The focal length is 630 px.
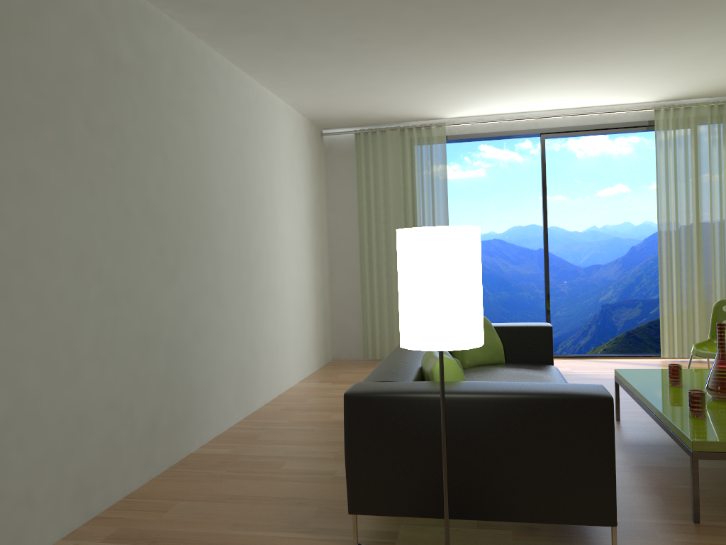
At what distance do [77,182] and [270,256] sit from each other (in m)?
2.53

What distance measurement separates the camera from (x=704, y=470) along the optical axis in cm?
323

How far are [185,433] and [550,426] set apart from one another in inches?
91.9

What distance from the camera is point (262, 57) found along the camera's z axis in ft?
14.9

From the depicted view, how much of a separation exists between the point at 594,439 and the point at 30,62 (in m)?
2.68

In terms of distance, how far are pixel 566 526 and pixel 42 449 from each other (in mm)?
2201

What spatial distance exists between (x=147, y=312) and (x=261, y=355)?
5.75 ft

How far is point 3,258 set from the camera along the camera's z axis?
2.42m

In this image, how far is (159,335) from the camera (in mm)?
3528

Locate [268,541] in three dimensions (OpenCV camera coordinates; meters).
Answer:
(-0.39, 1.11, 2.59)

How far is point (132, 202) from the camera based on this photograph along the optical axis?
3.30 meters

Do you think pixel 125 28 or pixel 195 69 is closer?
pixel 125 28

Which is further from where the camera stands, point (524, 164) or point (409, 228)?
point (524, 164)

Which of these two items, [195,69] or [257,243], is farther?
[257,243]

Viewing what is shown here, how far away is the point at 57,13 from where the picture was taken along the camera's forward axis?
277 centimetres

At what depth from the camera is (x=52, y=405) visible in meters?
2.66

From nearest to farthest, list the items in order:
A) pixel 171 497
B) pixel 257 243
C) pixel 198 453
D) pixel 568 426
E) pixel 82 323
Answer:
pixel 568 426 < pixel 82 323 < pixel 171 497 < pixel 198 453 < pixel 257 243

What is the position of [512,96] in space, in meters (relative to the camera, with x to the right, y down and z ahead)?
(1.41, -1.66, 5.93)

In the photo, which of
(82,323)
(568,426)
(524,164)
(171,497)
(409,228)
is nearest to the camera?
(409,228)

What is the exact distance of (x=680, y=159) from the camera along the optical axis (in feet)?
20.9

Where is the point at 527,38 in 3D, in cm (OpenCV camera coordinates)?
(114, -162, 436)

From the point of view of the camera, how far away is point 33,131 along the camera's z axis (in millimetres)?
2603

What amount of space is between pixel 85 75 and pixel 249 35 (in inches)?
56.0
